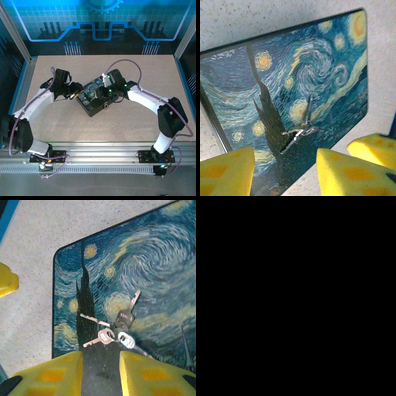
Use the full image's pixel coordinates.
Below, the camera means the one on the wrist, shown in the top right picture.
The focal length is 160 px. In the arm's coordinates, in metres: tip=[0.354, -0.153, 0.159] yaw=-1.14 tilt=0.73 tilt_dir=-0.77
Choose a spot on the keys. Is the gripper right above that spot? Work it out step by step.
Keys: pixel (301, 129)
Where the gripper would land: (240, 124)
Offset right in the image ≈ 0.075 m
Offset up in the image ≈ -0.027 m
Image right, in the arm's axes = (cos(yaw), sin(yaw)) = (cos(-1.14), sin(-1.14)) = (0.418, -0.909)
Image up, in the arm's axes = (-sin(yaw), cos(yaw)) = (0.909, 0.418)
Move = offset right * image right + offset up * image up = 0.075 * (0.418, -0.909) + (-0.027) * (0.909, 0.418) = (0.007, -0.079) m
Target = tip + move = (0.354, -0.153) + (0.007, -0.079) = (0.361, -0.232) m
Distance to move = sqrt(0.007^2 + (-0.079)^2) = 0.079 m
Lined up (within 0.02 m)? 0.079 >= 0.02, so no
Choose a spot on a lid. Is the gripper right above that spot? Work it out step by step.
Lid: pixel (233, 81)
Where the gripper would land: (240, 124)
Offset right in the image ≈ -0.003 m
Offset up in the image ≈ 0.038 m
Image right, in the arm's axes = (cos(yaw), sin(yaw)) = (cos(-1.14), sin(-1.14)) = (0.418, -0.909)
Image up, in the arm's axes = (-sin(yaw), cos(yaw)) = (0.909, 0.418)
Move = offset right * image right + offset up * image up = -0.003 * (0.418, -0.909) + 0.038 * (0.909, 0.418) = (0.033, 0.019) m
Target = tip + move = (0.354, -0.153) + (0.033, 0.019) = (0.387, -0.134) m
Distance to move = sqrt(0.033^2 + 0.019^2) = 0.038 m
Lined up (within 0.02 m)? 0.038 >= 0.02, so no
